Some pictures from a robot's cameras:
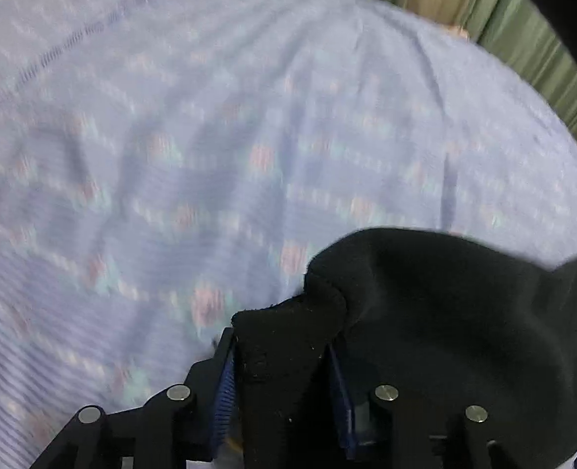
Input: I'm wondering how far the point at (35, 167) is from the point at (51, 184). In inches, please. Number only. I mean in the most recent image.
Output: 1.3
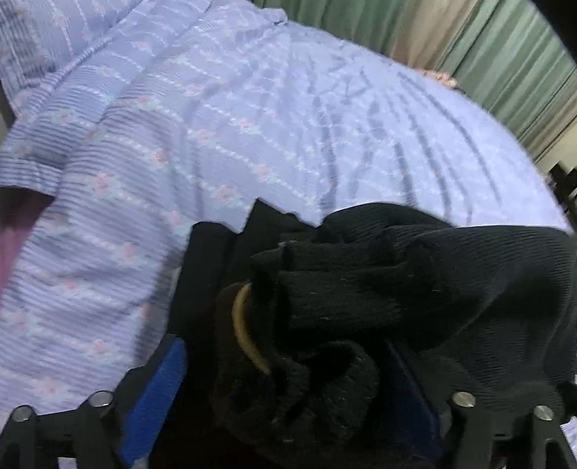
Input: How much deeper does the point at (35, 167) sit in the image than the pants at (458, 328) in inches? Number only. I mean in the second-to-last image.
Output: 2.2
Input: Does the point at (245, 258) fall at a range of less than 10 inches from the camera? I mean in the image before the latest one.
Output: yes
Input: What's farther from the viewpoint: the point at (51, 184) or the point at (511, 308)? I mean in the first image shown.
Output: point at (51, 184)
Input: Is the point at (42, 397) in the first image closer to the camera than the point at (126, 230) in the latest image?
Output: yes
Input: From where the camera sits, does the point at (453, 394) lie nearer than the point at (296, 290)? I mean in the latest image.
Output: yes
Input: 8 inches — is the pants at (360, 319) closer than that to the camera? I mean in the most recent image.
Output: yes
